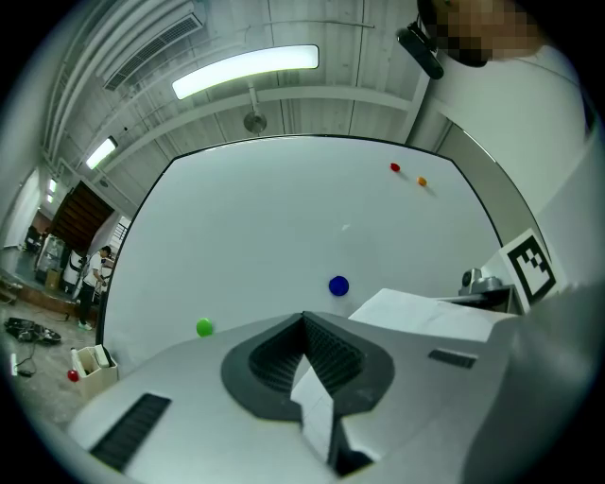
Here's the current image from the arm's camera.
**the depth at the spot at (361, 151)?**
Depth: 37.1 cm.

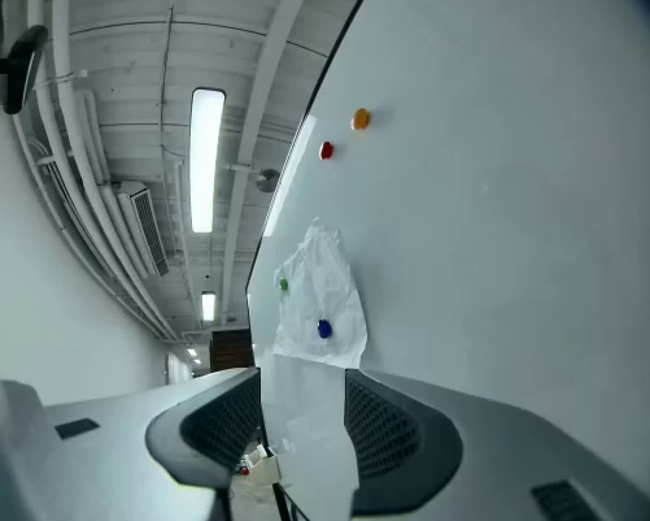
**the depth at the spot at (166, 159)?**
Depth: 119.7 cm.

